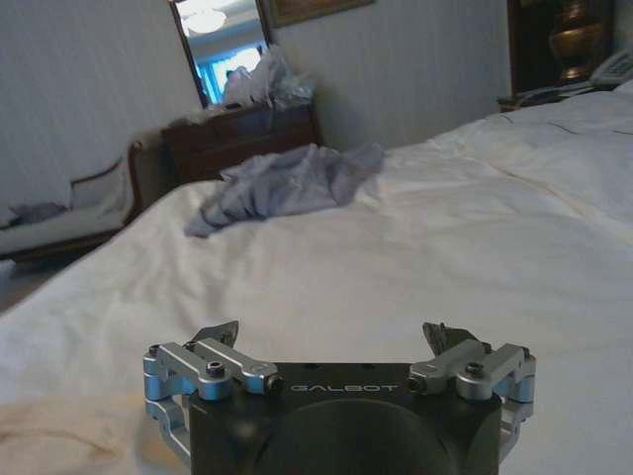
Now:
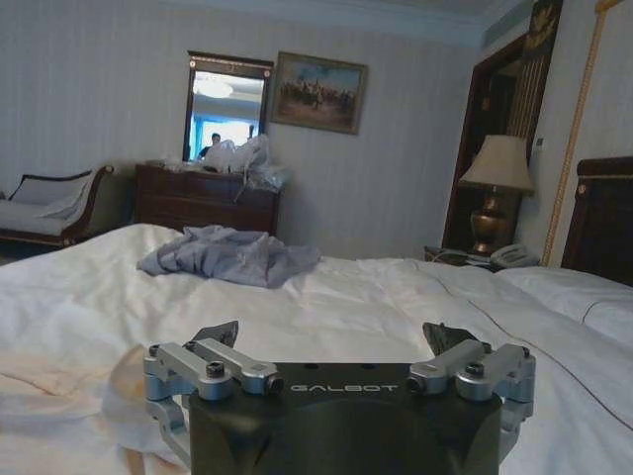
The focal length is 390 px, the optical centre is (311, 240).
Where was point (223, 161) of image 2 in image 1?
[243, 93]
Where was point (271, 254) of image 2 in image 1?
[328, 167]
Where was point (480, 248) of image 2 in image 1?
[570, 75]
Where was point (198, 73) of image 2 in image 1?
[180, 6]
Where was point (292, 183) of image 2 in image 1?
[322, 87]
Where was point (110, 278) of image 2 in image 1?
[159, 257]
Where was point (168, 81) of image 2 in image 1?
[155, 29]
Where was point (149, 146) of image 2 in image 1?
[167, 108]
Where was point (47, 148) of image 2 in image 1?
[79, 148]
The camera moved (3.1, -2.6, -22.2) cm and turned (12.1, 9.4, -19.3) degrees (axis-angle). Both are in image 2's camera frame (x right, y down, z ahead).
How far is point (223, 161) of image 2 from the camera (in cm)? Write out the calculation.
Same point in image 1: (243, 93)
Lens distortion: small
With the camera's turn undone = (243, 93) rotated by (-12.1, -9.4, 19.3) degrees = (220, 153)
Parallax in y = 153 - 161 = -8 px, too small to triangulate
Depth ≈ 325.5 cm
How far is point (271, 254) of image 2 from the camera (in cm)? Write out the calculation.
Same point in image 1: (328, 167)
Lens distortion: small
With the camera's turn undone = (328, 167) rotated by (-12.1, -9.4, 19.3) degrees = (274, 248)
Parallax in y = 248 - 254 = -6 px, too small to triangulate
Depth ≈ 131.0 cm
